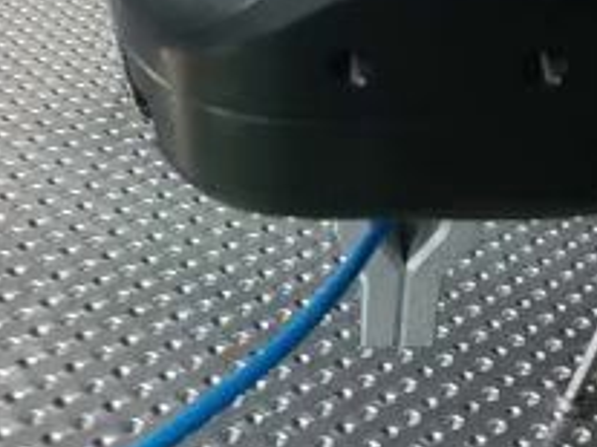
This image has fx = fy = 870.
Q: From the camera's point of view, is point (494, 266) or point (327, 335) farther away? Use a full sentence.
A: Of the two, point (327, 335) and point (494, 266), the farther is point (494, 266).
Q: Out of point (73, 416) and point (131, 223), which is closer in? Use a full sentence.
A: For point (73, 416) versus point (131, 223), closer to the camera is point (73, 416).
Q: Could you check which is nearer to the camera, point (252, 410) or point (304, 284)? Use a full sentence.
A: Between point (252, 410) and point (304, 284), the one that comes first in depth is point (252, 410).
